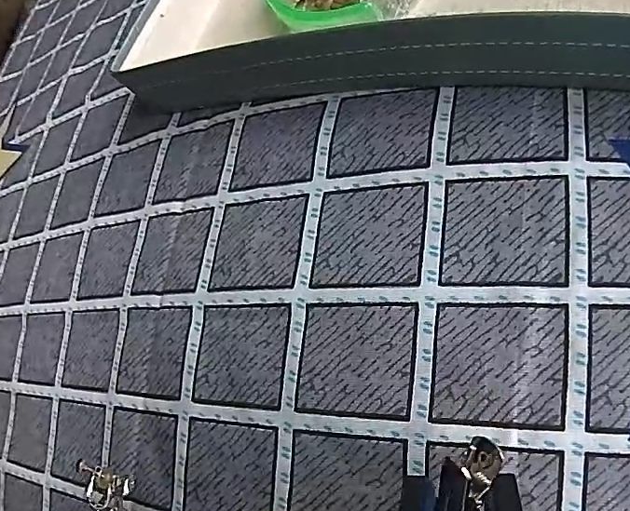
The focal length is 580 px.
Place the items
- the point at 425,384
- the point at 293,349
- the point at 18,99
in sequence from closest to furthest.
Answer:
1. the point at 425,384
2. the point at 293,349
3. the point at 18,99

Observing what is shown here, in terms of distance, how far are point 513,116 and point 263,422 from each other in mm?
123

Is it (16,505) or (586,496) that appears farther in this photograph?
(16,505)

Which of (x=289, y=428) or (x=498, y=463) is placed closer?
(x=498, y=463)

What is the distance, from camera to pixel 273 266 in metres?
0.194

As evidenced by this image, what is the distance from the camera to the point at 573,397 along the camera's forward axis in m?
0.130

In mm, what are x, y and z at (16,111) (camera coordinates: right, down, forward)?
(-226, -113, 377)

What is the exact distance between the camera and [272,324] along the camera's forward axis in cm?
18.6

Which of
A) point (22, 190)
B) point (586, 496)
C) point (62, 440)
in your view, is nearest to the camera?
point (586, 496)

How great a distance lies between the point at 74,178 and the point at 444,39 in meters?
0.209

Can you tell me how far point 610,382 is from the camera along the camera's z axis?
0.127 metres

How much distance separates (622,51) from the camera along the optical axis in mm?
137

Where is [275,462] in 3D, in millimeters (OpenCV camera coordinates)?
(-14, 62, 167)

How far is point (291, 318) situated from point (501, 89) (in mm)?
101

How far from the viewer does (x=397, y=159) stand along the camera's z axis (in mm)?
183

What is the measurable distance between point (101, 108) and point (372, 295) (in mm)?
214

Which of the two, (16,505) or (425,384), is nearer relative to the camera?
(425,384)

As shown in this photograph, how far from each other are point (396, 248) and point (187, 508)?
111mm

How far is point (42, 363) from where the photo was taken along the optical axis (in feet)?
0.816

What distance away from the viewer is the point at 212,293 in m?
0.203

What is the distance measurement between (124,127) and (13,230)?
0.324 ft

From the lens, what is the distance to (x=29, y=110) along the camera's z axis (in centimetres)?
36.0

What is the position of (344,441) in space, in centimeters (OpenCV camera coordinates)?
(0.7, 5.3, 15.8)
